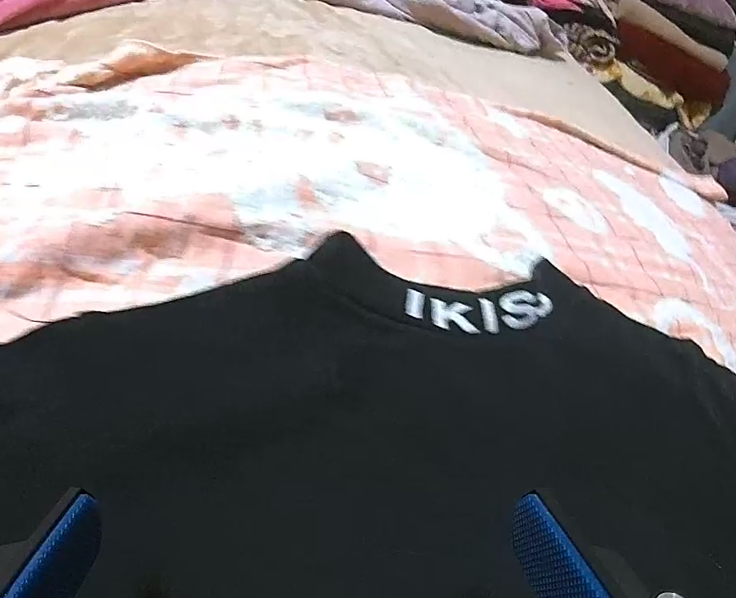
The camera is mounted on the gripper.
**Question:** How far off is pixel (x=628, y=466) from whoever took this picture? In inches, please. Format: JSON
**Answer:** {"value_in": 8.4}

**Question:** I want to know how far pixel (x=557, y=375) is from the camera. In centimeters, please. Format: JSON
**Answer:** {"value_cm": 23.9}

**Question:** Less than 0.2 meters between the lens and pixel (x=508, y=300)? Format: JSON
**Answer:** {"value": false}

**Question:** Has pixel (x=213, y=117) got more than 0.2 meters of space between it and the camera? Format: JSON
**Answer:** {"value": true}

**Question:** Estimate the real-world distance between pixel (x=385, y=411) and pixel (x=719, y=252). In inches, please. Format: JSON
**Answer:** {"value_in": 20.0}

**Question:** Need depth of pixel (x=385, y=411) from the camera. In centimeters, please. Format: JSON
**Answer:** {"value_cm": 19.6}

